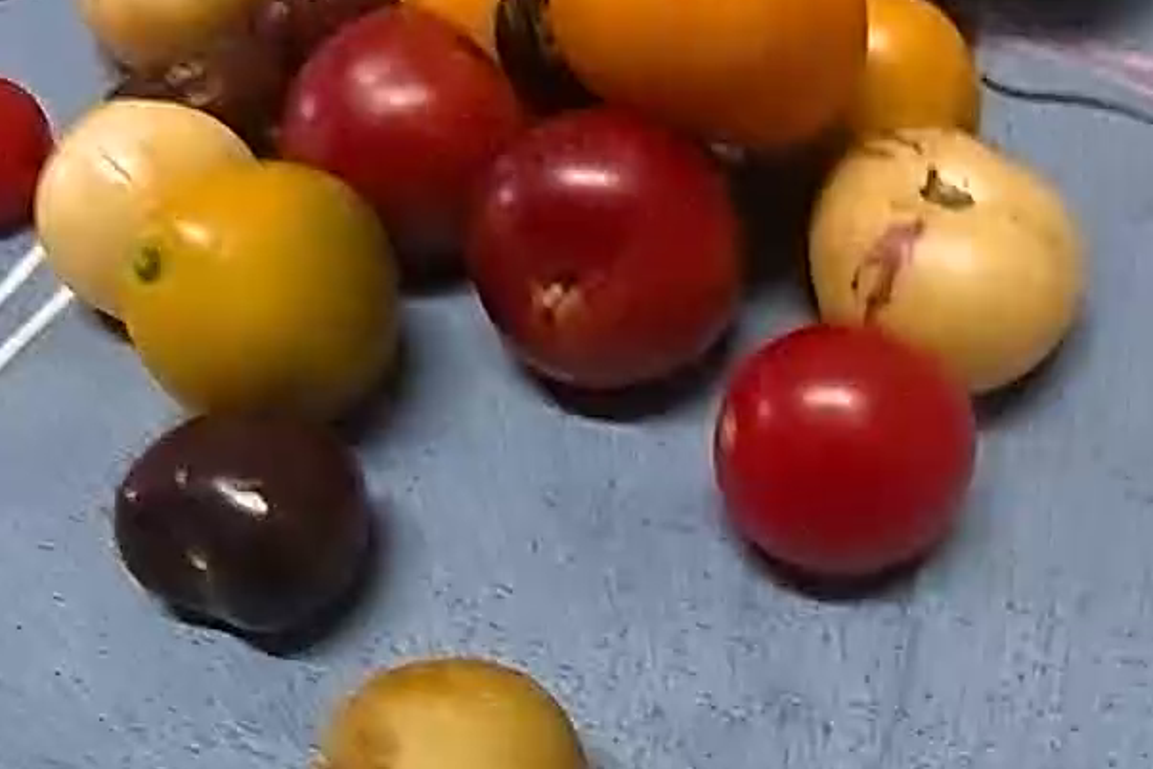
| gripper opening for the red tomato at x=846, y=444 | 3 centimetres |
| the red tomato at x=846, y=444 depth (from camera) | 13 centimetres |
